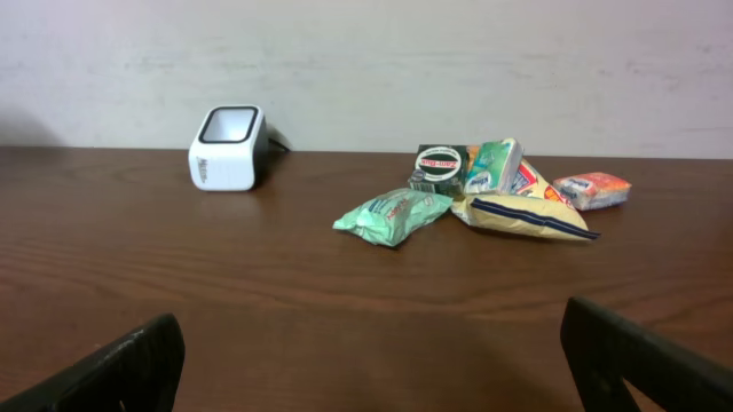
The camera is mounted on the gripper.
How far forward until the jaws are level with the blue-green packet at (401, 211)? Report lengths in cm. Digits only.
29.2
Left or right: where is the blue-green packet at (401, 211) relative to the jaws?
right
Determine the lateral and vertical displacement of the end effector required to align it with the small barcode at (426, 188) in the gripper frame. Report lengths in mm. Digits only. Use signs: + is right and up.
[+73, -94]
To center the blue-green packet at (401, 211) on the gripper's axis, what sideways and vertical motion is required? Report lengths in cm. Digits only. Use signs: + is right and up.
[+3.9, -10.2]
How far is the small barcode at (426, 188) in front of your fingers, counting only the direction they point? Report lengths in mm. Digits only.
337
